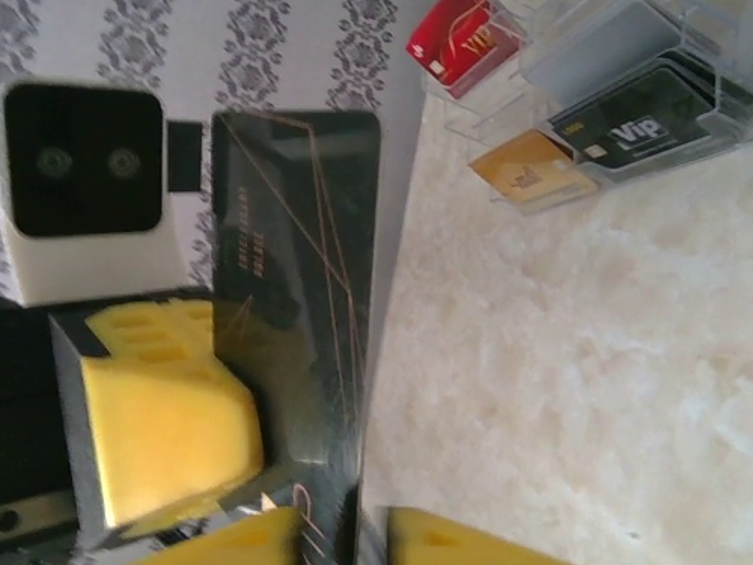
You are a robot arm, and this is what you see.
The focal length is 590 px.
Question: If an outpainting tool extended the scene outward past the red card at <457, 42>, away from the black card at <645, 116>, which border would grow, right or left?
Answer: left

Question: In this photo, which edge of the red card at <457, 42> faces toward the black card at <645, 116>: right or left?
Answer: right

